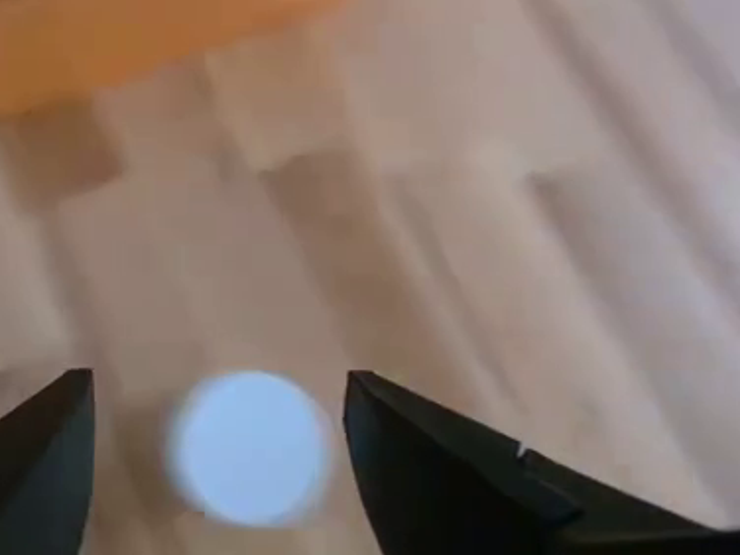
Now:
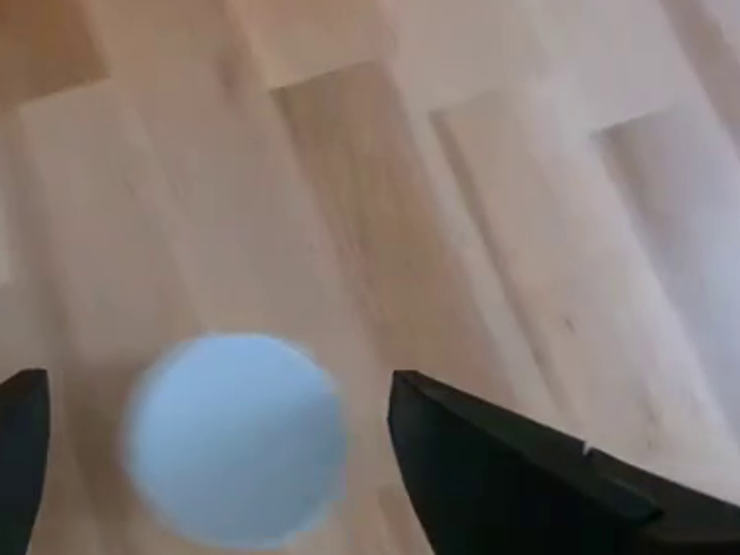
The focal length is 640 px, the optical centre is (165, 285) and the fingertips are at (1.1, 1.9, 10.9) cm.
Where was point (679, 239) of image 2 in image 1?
[606, 269]
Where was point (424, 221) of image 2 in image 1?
[391, 267]
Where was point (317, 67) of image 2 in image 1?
[295, 152]
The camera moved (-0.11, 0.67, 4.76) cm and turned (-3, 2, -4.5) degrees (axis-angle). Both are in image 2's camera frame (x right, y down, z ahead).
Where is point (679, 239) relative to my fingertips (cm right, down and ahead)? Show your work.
Same point in image 1: (606, 269)
Lens distortion: small
Corrected for the turn = (606, 269) rotated by (3, -2, 4.5) degrees = (576, 269)
Parallax in x = 576 − 679 = -103 px
Pixels from centre = 576 − 165 = 411 px
Depth = (focal length × move right − pixels from centre × move ahead) ÷ parallax = (640 × (-0.11) − 411 × 4.76) ÷ (-103) = (-70.4 − 1956.36) ÷ (-103) = -2026.76 ÷ (-103) = 19.7 cm
Right of the camera ≈ 16.1 cm
Down from the camera ≈ -1.5 cm
Offset = (right, down, depth) − fingertips = (16.1, -1.5, 19.7) − (1.1, 1.9, 10.9) = (15.0, -3.4, 8.8) cm
If I closed now, would that point be between the fingertips? no
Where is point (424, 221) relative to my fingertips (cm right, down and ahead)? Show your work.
Same point in image 1: (391, 267)
Lens distortion: small
Corrected for the turn = (391, 267) rotated by (3, -2, 4.5) degrees = (369, 251)
Parallax in x = 369 − 424 = -55 px
Pixels from centre = 369 − 165 = 204 px
Depth = (focal length × move right − pixels from centre × move ahead) ÷ parallax = (640 × (-0.11) − 204 × 4.76) ÷ (-55) = (-70.4 − 971.04) ÷ (-55) = -1041.44 ÷ (-55) = 18.9 cm
Right of the camera = (x − centre x) × depth ÷ focal length = (424 − 165) × 18.9 ÷ 640 = 7.6 cm
Down from the camera = (y − centre y) × depth ÷ focal length = (221 − 285) × 18.9 ÷ 640 = -1.9 cm
Offset = (right, down, depth) − fingertips = (7.6, -1.9, 18.9) − (1.1, 1.9, 10.9) = (6.5, -3.8, 8.0) cm
If I closed now, would that point be between the fingertips? no
